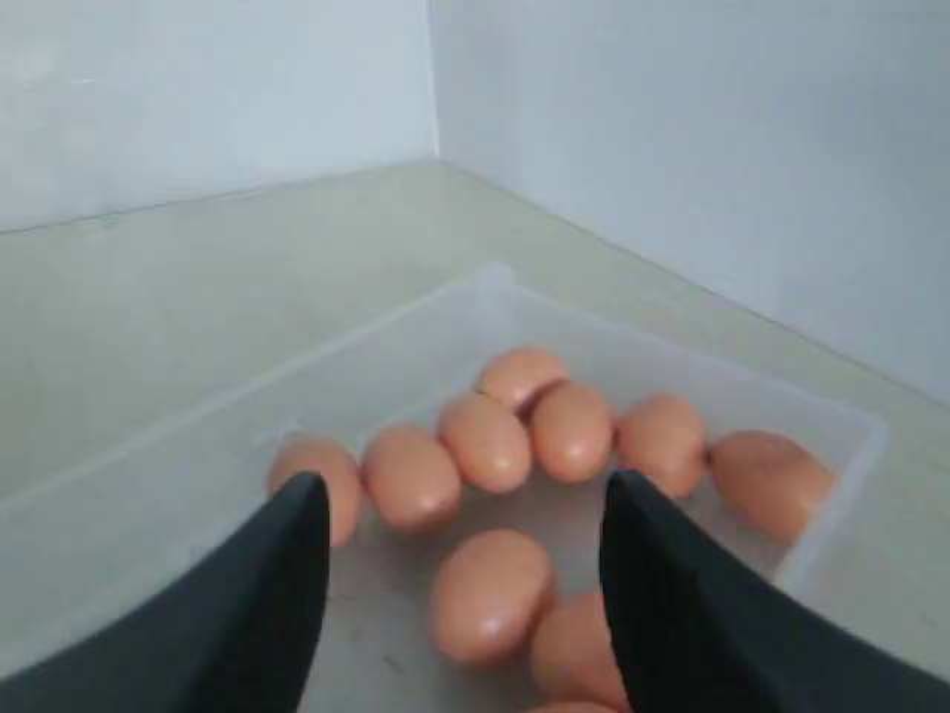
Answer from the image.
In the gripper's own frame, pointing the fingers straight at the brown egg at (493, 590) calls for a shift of 0.009 m to the right and 0.112 m down.
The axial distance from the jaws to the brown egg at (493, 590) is 0.116 m.
